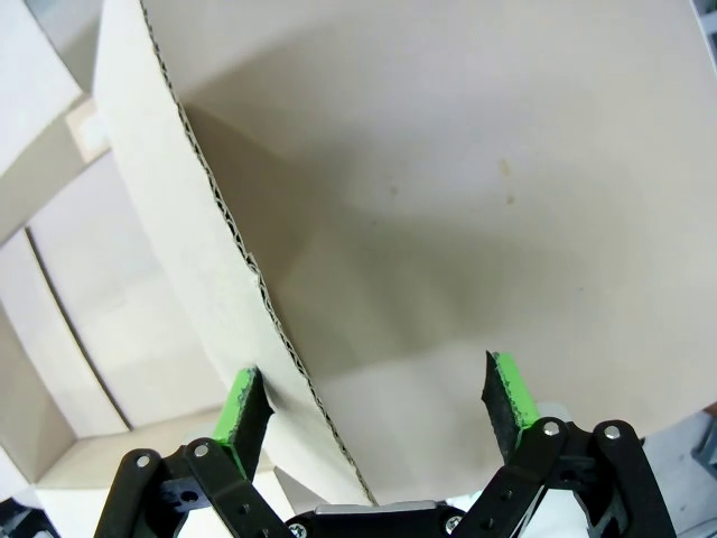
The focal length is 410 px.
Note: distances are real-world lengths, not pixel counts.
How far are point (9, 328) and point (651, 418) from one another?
0.705 meters

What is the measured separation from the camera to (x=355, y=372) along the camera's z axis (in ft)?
1.053

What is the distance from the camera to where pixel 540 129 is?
250 mm

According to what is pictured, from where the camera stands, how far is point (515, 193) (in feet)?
0.871

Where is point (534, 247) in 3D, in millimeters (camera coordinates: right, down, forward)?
(126, -21, 275)

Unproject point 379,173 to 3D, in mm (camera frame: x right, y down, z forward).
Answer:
(14, -71, 274)

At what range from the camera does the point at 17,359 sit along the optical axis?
13.96 inches

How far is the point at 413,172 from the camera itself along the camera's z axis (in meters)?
0.270

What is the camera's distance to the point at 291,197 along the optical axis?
0.285m

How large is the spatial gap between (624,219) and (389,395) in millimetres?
232

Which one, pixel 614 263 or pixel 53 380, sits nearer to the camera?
pixel 614 263

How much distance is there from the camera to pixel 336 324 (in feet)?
1.017

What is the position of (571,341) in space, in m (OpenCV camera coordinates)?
(0.169, 0.051, 0.292)

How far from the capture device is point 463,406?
319 millimetres

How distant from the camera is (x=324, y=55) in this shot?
0.253 meters

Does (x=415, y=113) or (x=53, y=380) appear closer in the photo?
(x=415, y=113)

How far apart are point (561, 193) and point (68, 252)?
426 millimetres

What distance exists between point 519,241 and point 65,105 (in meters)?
0.303

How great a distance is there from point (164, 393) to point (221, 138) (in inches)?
9.47

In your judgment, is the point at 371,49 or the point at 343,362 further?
the point at 343,362

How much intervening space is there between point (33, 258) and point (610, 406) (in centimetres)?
57.9
